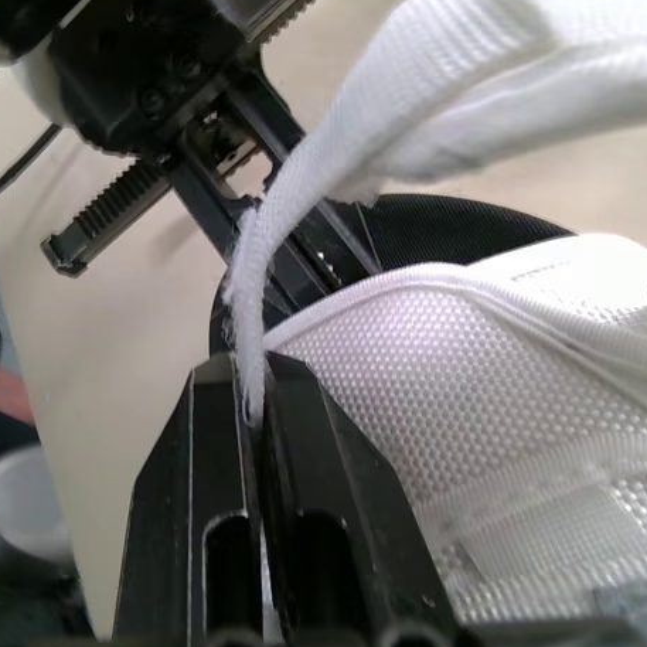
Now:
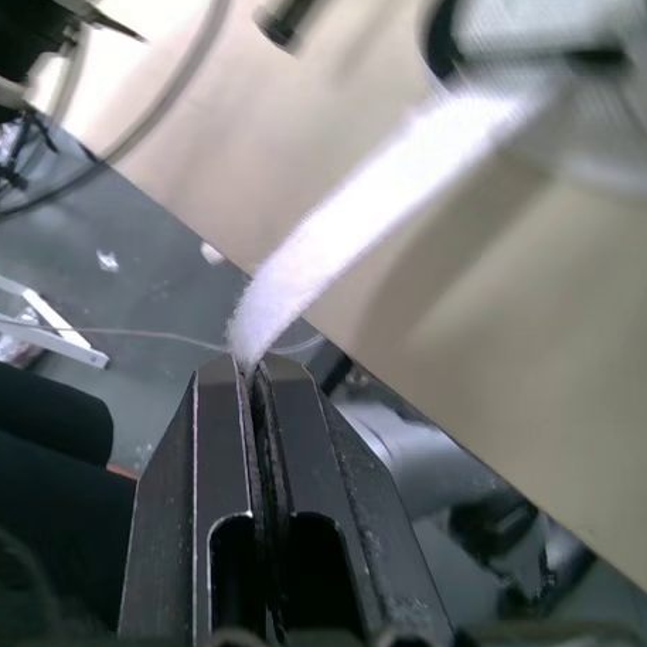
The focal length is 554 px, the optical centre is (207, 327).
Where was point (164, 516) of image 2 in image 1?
on the gripper
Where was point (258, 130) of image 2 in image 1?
hidden
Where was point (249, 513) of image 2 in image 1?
on the gripper
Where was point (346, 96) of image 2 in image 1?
[162, 259]
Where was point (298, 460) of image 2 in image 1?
on the gripper
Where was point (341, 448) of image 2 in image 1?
on the gripper
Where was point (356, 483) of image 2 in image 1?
on the gripper
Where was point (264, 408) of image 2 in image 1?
on the gripper
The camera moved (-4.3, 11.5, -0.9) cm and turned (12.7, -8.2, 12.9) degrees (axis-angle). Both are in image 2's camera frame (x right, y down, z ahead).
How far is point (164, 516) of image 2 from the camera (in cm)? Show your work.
In image 1: it moves with the camera, so can't triangulate
Depth ≈ 6.2 cm
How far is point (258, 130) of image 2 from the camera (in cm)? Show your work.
In image 1: hidden, so can't triangulate
Depth ≈ 25.2 cm
